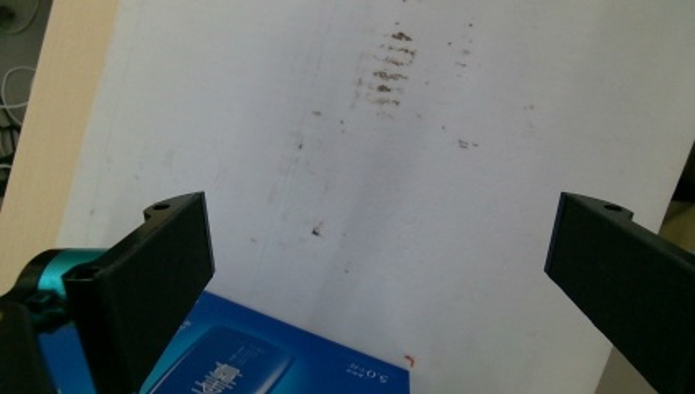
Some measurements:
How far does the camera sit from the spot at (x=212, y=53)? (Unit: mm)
320 millimetres
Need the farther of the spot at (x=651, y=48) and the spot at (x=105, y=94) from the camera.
the spot at (x=105, y=94)
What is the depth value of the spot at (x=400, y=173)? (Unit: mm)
300 millimetres
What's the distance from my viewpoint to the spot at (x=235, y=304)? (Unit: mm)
321 millimetres
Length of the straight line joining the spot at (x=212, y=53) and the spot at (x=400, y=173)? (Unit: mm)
201 millimetres
